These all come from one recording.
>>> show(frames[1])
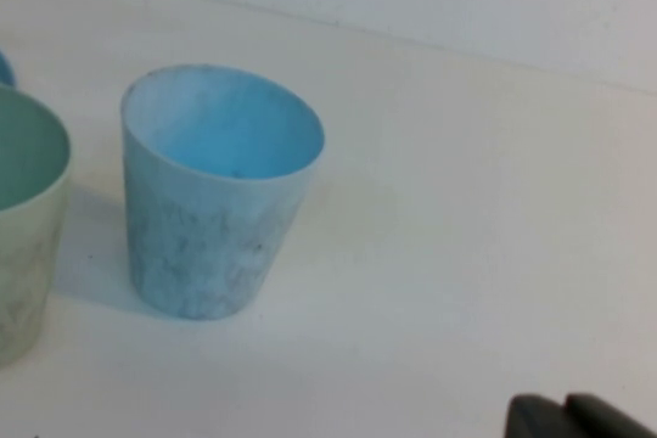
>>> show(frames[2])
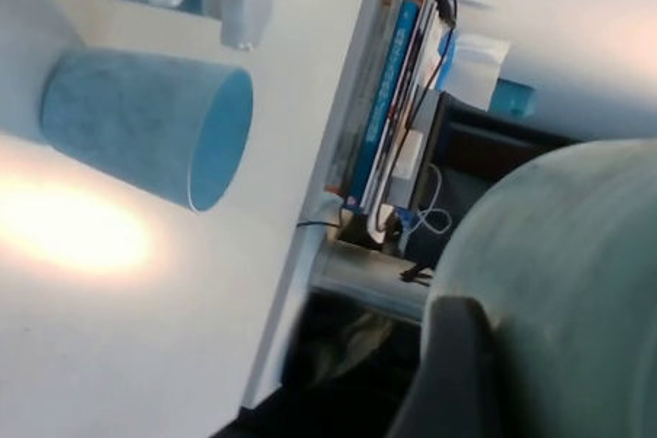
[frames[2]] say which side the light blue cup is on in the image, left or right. left
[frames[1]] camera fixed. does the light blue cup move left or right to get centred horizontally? right
